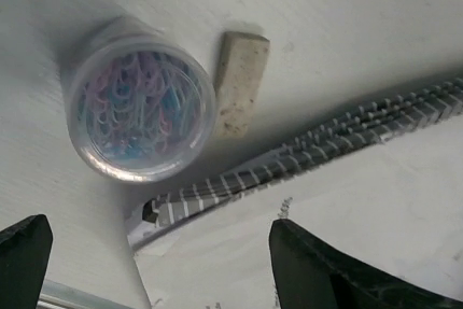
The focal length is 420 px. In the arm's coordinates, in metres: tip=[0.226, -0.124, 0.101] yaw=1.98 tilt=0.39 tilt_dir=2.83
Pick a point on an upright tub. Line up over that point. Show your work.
Upright tub: at (141, 100)
Going straight down, the gripper lands at: (138, 171)
Gap right in the picture ~ 0.004 m
Gap up in the picture ~ 0.028 m
Picture right, in the arm's axes = (cos(yaw), sin(yaw)) = (cos(1.98), sin(1.98)) = (-0.398, 0.917)
Picture up, in the arm's axes = (-sin(yaw), cos(yaw)) = (-0.917, -0.398)
Move = gap right * picture right + gap up * picture up = 0.004 * (-0.398, 0.917) + 0.028 * (-0.917, -0.398) = (-0.027, -0.007) m
Goal = tip + move = (0.226, -0.124) + (-0.027, -0.007) = (0.199, -0.131) m
Distance to move = sqrt((-0.027)**2 + (-0.007)**2) = 0.028 m
Lined up already (within 0.02 m)? 0.028 >= 0.02, so no
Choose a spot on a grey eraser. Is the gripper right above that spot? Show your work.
Grey eraser: at (242, 81)
Going straight down, the gripper lands at: (138, 171)
Gap right in the picture ~ 0.061 m
Gap up in the picture ~ 0.019 m
Picture right, in the arm's axes = (cos(yaw), sin(yaw)) = (cos(1.98), sin(1.98)) = (-0.398, 0.917)
Picture up, in the arm's axes = (-sin(yaw), cos(yaw)) = (-0.917, -0.398)
Move = gap right * picture right + gap up * picture up = 0.061 * (-0.398, 0.917) + 0.019 * (-0.917, -0.398) = (-0.042, 0.048) m
Goal = tip + move = (0.226, -0.124) + (-0.042, 0.048) = (0.184, -0.076) m
Distance to move = sqrt((-0.042)**2 + 0.048**2) = 0.064 m
Lined up (within 0.02 m)? 0.064 >= 0.02, so no
